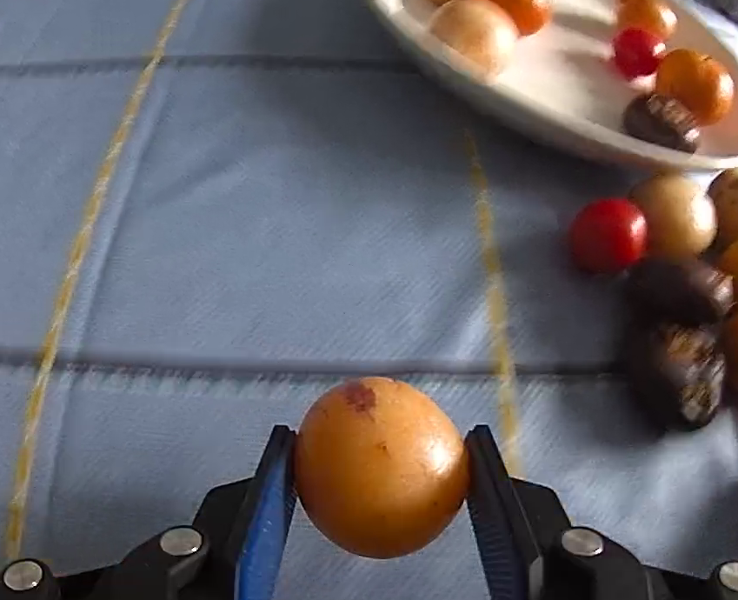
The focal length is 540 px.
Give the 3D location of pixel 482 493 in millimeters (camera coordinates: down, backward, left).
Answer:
(38, -99, -22)

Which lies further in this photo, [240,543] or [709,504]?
[709,504]

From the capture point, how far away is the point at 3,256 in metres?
0.175

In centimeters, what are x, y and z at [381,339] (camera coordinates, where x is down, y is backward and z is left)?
(1.3, -17.9, -0.4)

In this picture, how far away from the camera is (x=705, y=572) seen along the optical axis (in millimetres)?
145

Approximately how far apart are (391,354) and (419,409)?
0.066 meters

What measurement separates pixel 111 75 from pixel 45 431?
0.180 meters

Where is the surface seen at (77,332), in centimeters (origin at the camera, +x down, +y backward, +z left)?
(1.1, -16.6, 10.1)

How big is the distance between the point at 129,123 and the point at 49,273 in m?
0.082

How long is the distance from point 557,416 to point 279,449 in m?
0.104

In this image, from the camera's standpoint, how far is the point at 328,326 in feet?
0.587

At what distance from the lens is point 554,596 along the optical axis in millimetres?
69

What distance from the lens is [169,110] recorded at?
22.2 centimetres

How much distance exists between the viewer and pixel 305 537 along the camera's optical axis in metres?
0.143

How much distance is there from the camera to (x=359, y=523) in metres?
0.100

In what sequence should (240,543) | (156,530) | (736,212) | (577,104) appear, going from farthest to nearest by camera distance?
1. (577,104)
2. (736,212)
3. (156,530)
4. (240,543)

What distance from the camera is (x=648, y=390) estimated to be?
0.558ft

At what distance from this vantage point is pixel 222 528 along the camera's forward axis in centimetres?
8.4

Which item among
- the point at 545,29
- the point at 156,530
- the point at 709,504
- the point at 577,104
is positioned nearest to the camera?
the point at 156,530

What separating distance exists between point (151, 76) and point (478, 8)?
16.2 centimetres

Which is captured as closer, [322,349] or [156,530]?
[156,530]

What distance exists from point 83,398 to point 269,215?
0.312 feet

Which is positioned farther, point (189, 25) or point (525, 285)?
point (189, 25)
